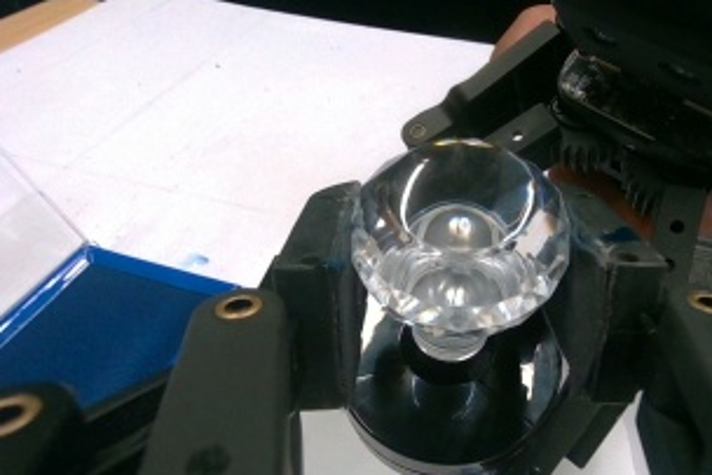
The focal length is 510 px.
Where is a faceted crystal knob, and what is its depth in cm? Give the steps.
Pixel: (460, 235)
Opposite edges: (385, 305), (535, 168)
Apparent size = sqrt((535 - 385)^2 + (305 - 168)^2) = 203 px
Actual size ≈ 3.2 cm
Depth = focal length * actual size / apparent size = 510 * 3.2 / 203 = 8.0 cm
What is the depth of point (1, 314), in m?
0.23
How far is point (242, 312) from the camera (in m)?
0.07
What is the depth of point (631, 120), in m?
0.13
